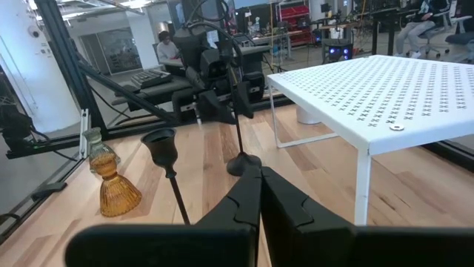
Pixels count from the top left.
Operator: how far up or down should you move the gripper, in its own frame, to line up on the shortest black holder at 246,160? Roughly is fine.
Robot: You'd move 6 in down.
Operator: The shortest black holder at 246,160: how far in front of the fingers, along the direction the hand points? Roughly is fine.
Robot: About 12 in, forward only.
